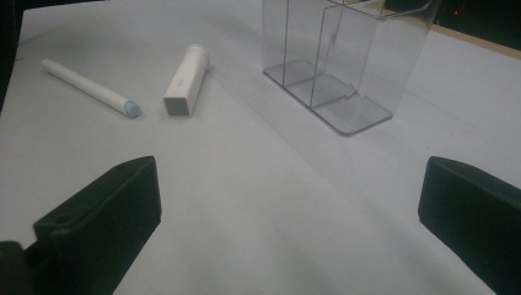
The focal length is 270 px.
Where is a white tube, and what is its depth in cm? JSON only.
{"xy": [181, 94], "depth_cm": 20.8}
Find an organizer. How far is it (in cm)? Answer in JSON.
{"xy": [342, 46], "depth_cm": 17.1}
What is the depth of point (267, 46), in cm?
25.4
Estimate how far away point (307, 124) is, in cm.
21.4
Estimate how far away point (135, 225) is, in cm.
6.7
